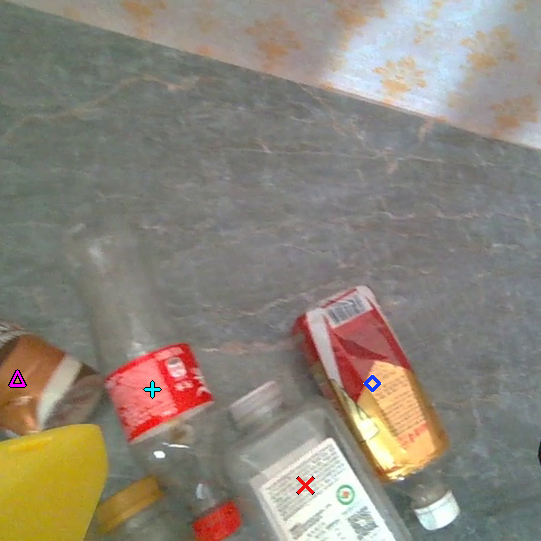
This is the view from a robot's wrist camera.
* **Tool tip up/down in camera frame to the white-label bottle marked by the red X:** down
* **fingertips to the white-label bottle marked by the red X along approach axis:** 0.13m
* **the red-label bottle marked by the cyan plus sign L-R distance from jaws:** left by 0.11m
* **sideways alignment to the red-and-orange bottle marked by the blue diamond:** right by 0.04m
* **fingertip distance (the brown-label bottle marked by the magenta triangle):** 0.25m
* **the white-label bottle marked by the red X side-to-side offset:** left by 0.01m
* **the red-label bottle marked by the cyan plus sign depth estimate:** 0.28m
